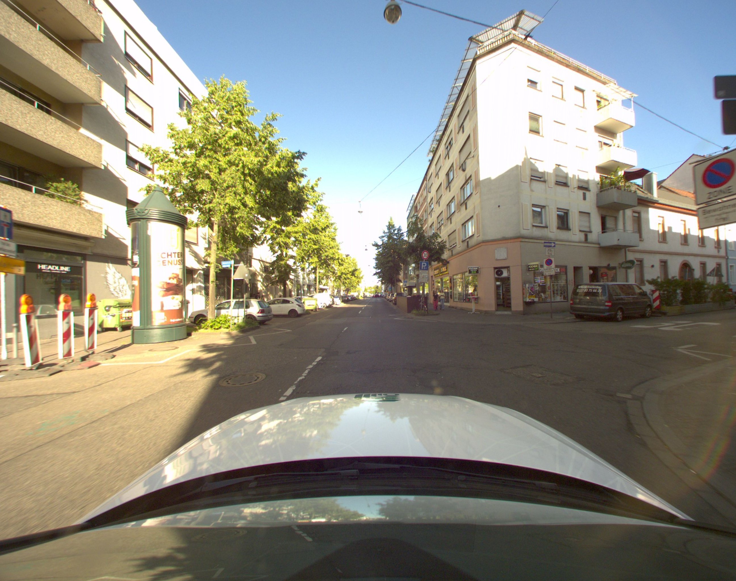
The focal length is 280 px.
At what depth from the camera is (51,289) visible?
12.1 meters

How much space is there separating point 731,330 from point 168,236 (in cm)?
2014

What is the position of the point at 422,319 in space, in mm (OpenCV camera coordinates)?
(3011, 1833, 16822)

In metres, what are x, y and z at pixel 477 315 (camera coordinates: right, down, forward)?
(6.51, 1.63, 17.15)

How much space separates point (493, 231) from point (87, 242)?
20543 mm

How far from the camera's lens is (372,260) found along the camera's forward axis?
48541 mm

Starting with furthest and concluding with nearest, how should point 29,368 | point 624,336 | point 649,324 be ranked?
1. point 649,324
2. point 624,336
3. point 29,368

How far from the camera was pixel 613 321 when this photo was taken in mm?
13605

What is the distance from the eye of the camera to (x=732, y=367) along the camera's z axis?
529cm

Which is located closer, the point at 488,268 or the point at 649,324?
the point at 649,324

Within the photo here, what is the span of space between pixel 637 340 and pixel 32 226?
20.0m

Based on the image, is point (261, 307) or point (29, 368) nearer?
point (29, 368)

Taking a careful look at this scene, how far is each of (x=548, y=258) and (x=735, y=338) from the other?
7.26m

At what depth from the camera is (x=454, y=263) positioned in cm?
2375

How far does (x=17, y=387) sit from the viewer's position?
5.04 m

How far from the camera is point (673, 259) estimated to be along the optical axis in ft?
76.7

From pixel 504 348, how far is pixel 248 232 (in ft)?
32.0

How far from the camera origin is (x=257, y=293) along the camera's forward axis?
29297mm

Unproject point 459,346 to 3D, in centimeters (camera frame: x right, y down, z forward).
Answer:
(251, 165, 800)

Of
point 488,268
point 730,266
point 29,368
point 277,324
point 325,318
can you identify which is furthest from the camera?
point 730,266

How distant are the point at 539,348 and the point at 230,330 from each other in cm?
1220

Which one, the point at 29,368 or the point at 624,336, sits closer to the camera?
the point at 29,368

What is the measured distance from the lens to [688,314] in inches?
612
